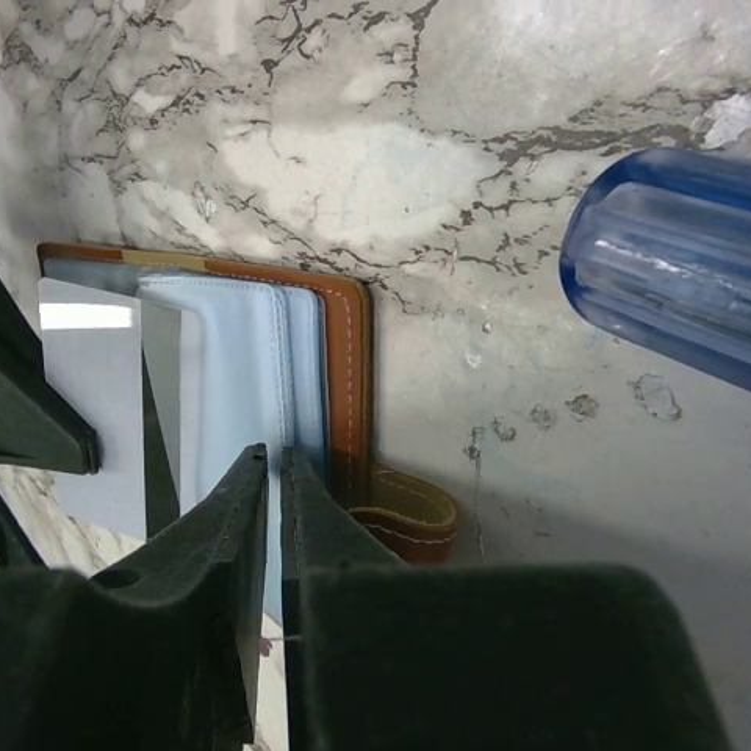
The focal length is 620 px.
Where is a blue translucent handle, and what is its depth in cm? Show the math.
Location: (678, 249)
Opposite edges: (677, 149), (677, 359)
Size in pixels = 359 - 149 = 210 px
Real size ≈ 2.5 cm
Distance from the camera = focal length · real size / size in pixels = 620 · 2.5 / 210 = 7.4 cm
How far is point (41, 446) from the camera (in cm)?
19.1
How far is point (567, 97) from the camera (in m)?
0.090
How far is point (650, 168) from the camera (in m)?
0.072
